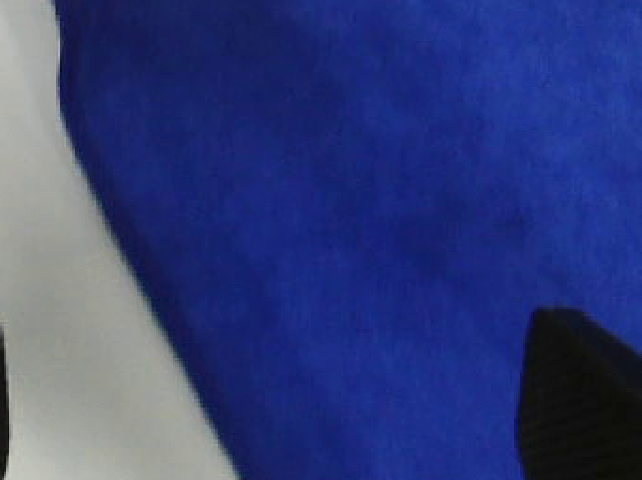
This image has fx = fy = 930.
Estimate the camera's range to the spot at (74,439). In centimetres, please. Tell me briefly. The depth of the spot at (74,439) is 22.2 cm.
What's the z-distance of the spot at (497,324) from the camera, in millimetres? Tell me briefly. The spot at (497,324) appears at a camera distance of 234 mm.
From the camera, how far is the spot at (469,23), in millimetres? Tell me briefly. The spot at (469,23) appears at a camera distance of 237 mm.
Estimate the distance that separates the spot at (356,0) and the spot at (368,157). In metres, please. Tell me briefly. The spot at (356,0) and the spot at (368,157) sit about 0.040 m from each other.
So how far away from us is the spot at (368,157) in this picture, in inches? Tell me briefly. Seen from the camera, the spot at (368,157) lies at a depth of 9.2 in.
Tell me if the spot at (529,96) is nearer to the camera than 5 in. nope
